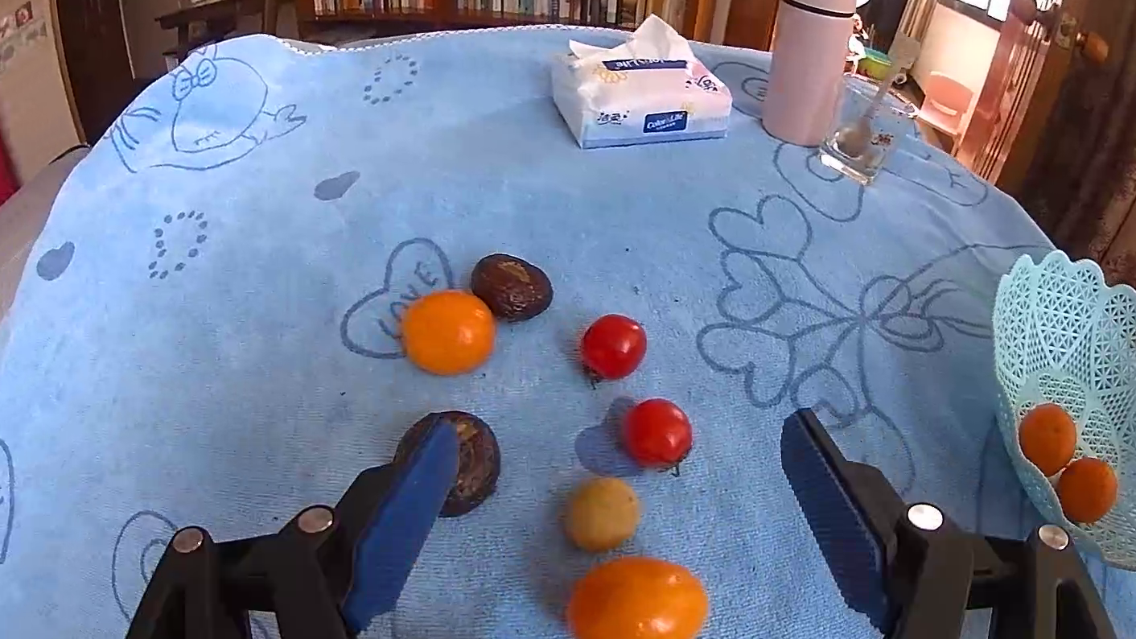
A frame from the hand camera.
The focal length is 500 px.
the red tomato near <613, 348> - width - 26 mm
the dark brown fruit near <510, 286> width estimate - 39 mm
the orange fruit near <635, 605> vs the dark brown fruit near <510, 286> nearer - the orange fruit
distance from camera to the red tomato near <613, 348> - 204 mm
